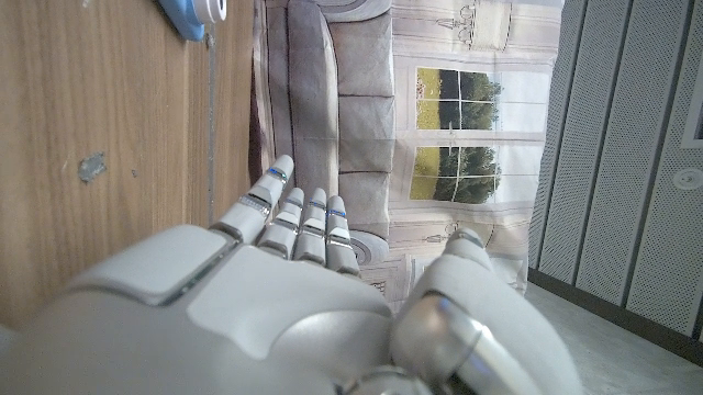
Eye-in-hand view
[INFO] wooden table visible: True.
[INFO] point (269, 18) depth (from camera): 58.4 cm.
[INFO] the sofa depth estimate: 61.4 cm.
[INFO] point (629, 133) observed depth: 107.6 cm.
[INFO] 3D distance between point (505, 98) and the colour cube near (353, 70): Not in frame.
